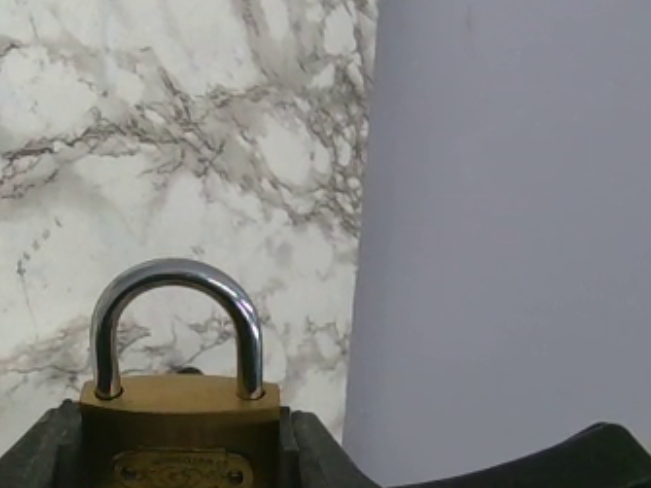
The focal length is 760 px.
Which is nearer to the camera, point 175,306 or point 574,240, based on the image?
point 175,306

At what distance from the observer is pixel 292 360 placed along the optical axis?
0.622 meters

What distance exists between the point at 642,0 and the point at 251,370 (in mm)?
614

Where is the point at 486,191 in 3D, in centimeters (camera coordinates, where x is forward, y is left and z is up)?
(69.8, -13.8, 4.4)

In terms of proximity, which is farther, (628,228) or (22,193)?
(628,228)

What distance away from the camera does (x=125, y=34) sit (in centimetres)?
42.1

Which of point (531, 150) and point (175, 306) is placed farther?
point (531, 150)

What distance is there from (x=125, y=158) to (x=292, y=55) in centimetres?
20.1

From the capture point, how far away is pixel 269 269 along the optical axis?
57.8cm

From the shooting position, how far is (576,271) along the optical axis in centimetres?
66.6

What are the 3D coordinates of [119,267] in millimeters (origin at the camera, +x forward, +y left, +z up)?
(428, 118, -13)

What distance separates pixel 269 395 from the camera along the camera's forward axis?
0.139m

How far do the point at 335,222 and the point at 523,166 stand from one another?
16.6 centimetres

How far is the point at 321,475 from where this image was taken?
104 millimetres

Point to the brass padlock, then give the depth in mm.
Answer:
(181,475), 131 mm

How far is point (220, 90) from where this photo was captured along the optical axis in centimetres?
50.7

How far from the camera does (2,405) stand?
0.356 meters

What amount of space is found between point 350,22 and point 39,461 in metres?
0.606
